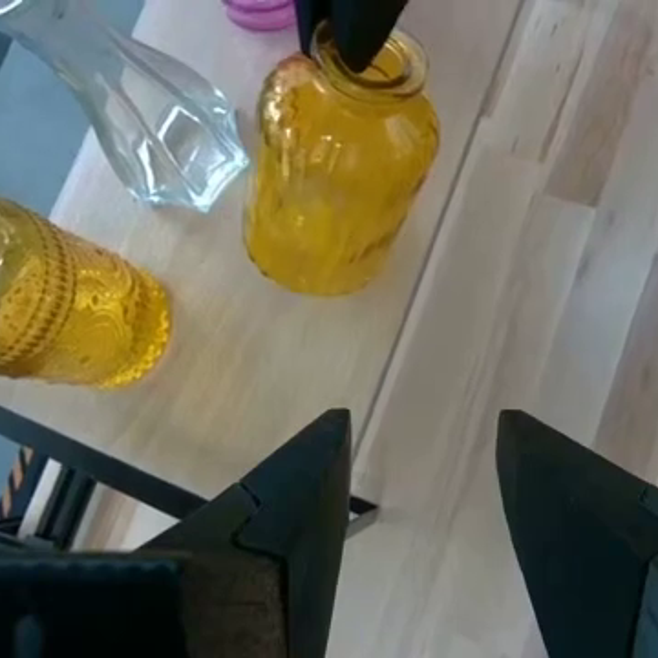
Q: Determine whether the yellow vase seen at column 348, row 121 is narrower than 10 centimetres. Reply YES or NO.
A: YES
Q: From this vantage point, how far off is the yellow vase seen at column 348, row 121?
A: approx. 17.8 centimetres
